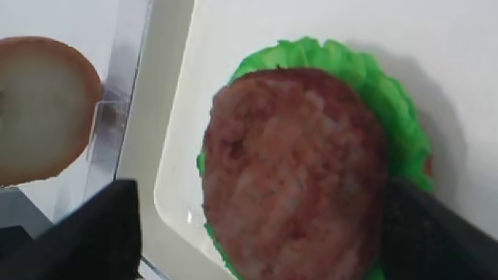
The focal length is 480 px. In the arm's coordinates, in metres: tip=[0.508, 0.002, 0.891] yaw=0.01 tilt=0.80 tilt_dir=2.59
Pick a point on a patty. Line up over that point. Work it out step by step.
Patty: pixel (292, 180)
Going straight down, the gripper lands at: (354, 189)
Error right in the picture ~ -0.019 m
Error up in the picture ~ 0.001 m
Picture right, in the arm's axes = (cos(yaw), sin(yaw)) = (cos(0.01), sin(0.01)) = (1.000, 0.010)
Picture up, in the arm's axes = (-sin(yaw), cos(yaw)) = (-0.010, 1.000)
Move = error right * picture right + error up * picture up = -0.019 * (1.000, 0.010) + 0.001 * (-0.010, 1.000) = (-0.019, 0.001) m
New position = tip + move = (0.508, 0.002) + (-0.019, 0.001) = (0.489, 0.003) m
Distance to move = sqrt((-0.019)**2 + 0.001**2) = 0.019 m
Already lined up (within 0.02 m)? 0.019 < 0.02, so yes
